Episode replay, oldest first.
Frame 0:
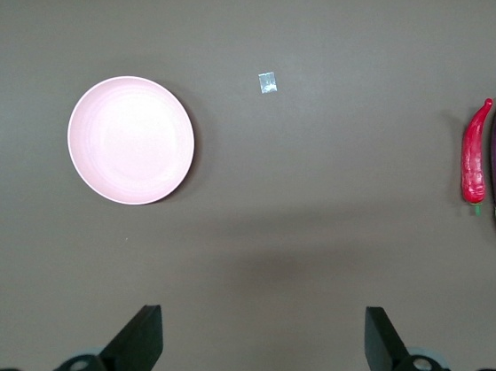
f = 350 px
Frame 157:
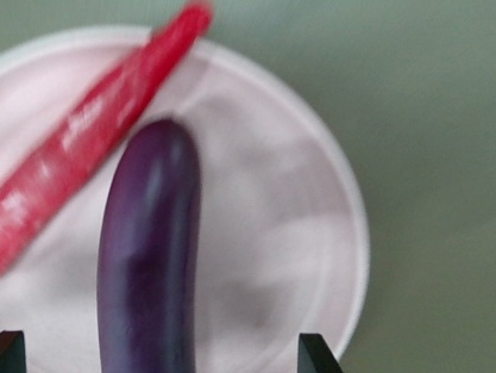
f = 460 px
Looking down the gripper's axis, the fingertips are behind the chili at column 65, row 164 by 2.1 cm.
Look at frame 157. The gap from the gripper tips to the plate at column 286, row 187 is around 8.0 cm.
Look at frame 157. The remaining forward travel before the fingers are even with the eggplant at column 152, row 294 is 0.6 cm.
